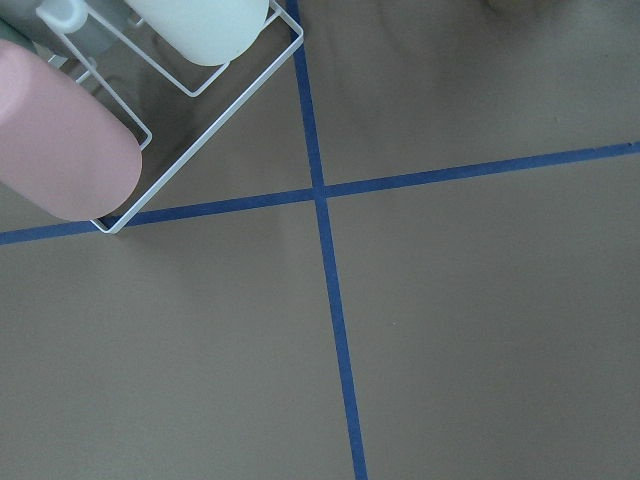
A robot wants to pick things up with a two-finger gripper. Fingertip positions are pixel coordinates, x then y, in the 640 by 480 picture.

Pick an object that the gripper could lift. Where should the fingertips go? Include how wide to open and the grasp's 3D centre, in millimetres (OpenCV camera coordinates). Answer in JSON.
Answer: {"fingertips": [[159, 156], [175, 199]], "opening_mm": 37, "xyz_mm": [-122, -52, 372]}

